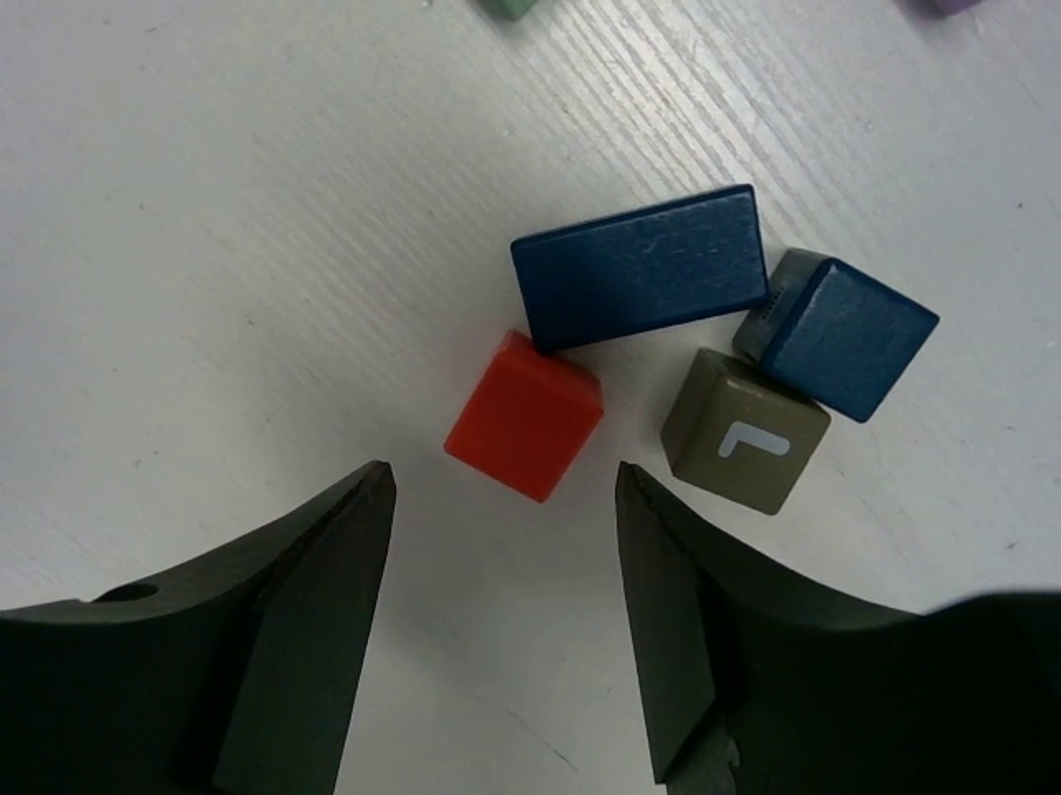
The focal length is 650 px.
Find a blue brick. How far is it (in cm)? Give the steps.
Pixel: (672, 264)
Endpoints: (524, 299), (760, 243)
Size in the image = sqrt((760 - 524)**2 + (299 - 243)**2) = 243 px
True size ~ 5.8 cm
Depth = focal length * true size / size in the image = 650 * 5.8 / 243 = 15.5 cm
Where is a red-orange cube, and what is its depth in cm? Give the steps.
Pixel: (532, 413)
Endpoints: (495, 478), (562, 361)
Size in the image = sqrt((562 - 495)**2 + (478 - 361)**2) = 135 px
True size ~ 3.4 cm
Depth = focal length * true size / size in the image = 650 * 3.4 / 135 = 16.4 cm
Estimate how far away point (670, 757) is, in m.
0.094
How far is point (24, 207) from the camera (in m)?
0.180
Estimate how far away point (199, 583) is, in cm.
8.0
